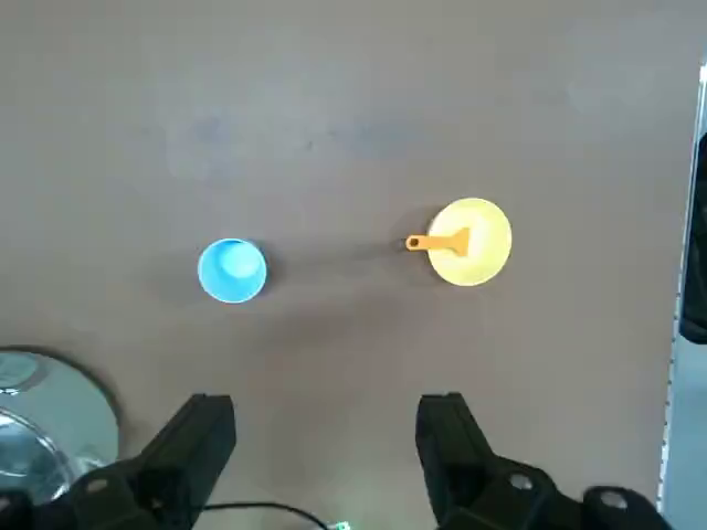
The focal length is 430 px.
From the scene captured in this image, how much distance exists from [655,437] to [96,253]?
94.4 centimetres

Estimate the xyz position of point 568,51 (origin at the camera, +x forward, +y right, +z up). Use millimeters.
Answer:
(585, 292, 302)

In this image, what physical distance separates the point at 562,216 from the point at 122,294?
0.631 meters

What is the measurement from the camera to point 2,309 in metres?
0.540

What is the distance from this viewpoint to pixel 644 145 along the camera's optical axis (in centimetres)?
63.1

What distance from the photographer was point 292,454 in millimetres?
646

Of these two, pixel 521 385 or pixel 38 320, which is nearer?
pixel 38 320

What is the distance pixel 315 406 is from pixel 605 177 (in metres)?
0.552

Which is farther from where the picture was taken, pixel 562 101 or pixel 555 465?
pixel 555 465

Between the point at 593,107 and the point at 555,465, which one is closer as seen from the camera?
the point at 593,107

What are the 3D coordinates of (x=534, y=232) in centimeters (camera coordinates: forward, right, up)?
(63.2, 26.3, 5.5)

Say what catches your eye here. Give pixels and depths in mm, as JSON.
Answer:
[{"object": "blue cup", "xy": [231, 269], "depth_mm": 568}, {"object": "cup brush", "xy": [436, 242], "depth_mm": 569}, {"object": "small yellow bowl", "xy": [484, 244], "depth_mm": 614}]

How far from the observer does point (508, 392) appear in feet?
2.241

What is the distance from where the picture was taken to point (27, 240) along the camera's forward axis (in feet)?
1.730

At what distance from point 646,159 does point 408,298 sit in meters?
0.417

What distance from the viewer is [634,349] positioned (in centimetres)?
70.4

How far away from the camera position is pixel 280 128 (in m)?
0.547

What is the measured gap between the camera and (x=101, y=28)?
0.493m
